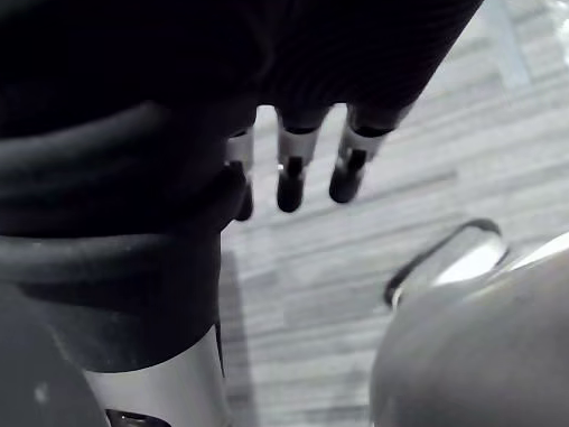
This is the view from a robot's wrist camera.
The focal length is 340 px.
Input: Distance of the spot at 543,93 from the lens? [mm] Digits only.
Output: 565
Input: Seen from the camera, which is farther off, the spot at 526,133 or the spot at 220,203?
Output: spot at 526,133
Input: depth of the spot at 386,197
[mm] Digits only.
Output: 604
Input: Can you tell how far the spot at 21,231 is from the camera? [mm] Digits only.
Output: 55
